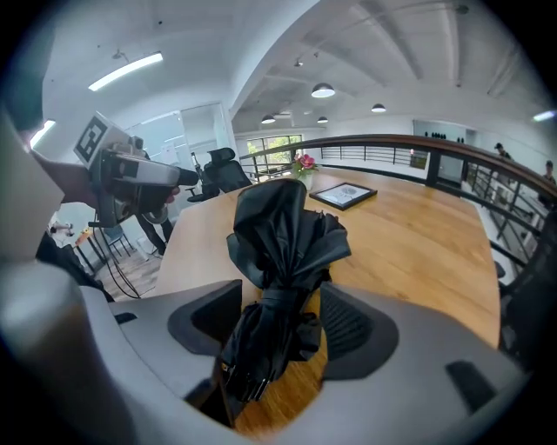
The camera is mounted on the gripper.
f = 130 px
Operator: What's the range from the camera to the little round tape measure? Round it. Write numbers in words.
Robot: Not in this picture
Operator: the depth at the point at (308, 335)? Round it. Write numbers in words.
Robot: Ten centimetres
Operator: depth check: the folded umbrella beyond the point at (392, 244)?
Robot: No
